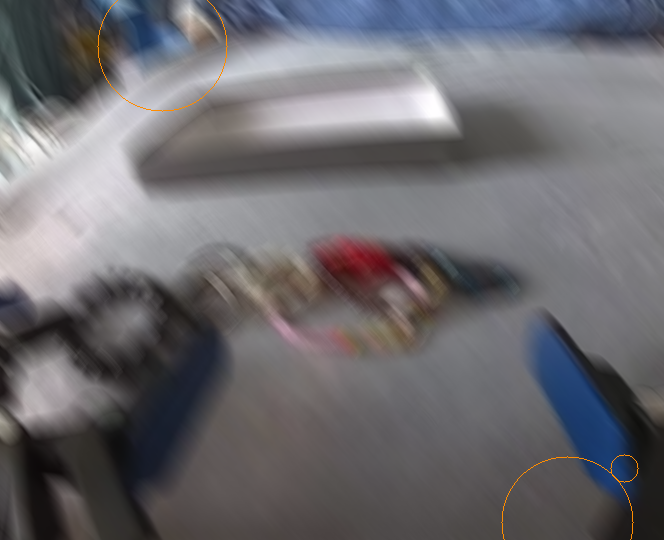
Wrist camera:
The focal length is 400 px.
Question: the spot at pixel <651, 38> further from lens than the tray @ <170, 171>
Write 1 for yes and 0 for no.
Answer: 1

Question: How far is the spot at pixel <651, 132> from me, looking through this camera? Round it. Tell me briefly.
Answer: 0.33 m.

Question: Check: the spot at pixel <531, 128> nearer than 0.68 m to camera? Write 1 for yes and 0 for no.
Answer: 1

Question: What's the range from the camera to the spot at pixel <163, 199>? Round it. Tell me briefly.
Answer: The camera is 0.34 m from the spot at pixel <163, 199>.

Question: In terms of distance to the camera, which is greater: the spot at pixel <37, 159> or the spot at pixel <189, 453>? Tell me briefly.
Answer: The spot at pixel <37, 159> is farther.

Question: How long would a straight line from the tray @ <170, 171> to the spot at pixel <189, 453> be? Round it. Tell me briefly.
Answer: Around 0.26 m, point to point.

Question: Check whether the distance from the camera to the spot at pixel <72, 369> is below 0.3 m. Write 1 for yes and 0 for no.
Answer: 1

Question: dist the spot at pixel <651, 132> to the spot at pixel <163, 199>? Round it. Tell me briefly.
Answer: Close to 0.52 m.

